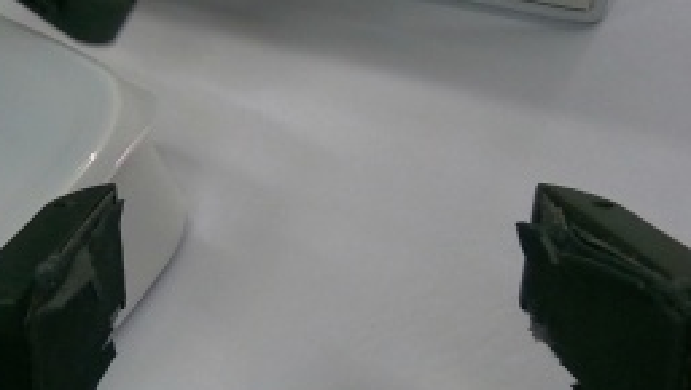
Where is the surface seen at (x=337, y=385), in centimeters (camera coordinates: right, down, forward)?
(-0.3, 5.4, 16.8)

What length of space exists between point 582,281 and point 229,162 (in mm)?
154

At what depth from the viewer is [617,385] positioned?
82 millimetres

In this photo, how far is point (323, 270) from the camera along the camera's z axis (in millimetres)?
188

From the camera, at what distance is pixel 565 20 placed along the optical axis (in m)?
0.228

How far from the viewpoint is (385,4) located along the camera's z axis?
0.824 feet

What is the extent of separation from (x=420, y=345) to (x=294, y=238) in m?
0.054

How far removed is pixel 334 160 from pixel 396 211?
0.102ft

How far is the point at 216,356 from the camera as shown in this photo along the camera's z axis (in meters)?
0.178

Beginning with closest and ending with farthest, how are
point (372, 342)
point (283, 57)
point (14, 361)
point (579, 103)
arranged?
1. point (14, 361)
2. point (372, 342)
3. point (579, 103)
4. point (283, 57)

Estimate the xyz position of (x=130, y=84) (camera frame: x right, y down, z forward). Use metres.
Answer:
(-0.093, -0.048, 0.242)

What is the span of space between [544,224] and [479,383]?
0.265 feet

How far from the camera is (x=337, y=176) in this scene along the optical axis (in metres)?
0.207

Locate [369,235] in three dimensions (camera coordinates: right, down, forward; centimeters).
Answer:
(0.7, 1.3, 19.3)

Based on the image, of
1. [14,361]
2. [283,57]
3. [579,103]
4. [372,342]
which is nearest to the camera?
[14,361]

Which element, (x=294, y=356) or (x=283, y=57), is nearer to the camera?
(x=294, y=356)

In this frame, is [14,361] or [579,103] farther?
[579,103]

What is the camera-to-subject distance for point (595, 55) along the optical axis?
0.719 ft

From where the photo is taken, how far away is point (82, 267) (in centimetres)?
7.8

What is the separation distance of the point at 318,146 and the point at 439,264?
63 millimetres

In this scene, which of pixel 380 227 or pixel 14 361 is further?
pixel 380 227

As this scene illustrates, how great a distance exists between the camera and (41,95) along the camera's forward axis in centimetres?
16.4

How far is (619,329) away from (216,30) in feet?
0.733
